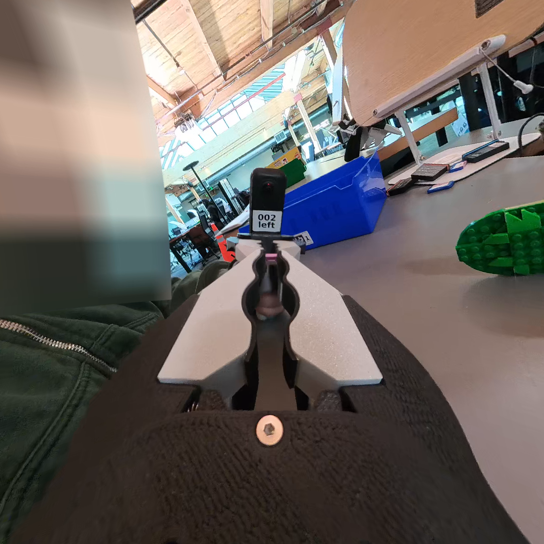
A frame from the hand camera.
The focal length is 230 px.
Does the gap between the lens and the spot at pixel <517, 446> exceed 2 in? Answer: Yes
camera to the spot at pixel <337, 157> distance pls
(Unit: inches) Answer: ~48.2 in
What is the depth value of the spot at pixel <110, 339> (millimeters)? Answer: ~211 mm
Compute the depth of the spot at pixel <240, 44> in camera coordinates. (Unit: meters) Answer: ~4.825 m
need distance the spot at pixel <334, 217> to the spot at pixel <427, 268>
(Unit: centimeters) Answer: ~18.8 cm
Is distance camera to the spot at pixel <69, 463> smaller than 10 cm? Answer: Yes
